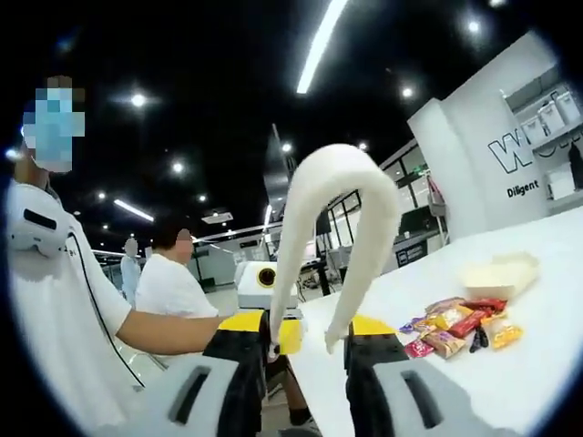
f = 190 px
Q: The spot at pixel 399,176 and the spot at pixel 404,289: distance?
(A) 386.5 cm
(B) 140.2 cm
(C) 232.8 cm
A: A
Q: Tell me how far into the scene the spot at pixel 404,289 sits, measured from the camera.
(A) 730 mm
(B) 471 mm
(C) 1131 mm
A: B
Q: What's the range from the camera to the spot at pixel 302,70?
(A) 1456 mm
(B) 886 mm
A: A
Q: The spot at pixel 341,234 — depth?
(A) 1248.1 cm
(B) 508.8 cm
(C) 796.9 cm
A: B
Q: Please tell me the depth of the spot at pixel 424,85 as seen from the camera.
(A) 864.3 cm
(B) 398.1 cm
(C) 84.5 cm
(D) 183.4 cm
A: D
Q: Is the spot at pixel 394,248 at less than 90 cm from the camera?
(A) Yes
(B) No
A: B
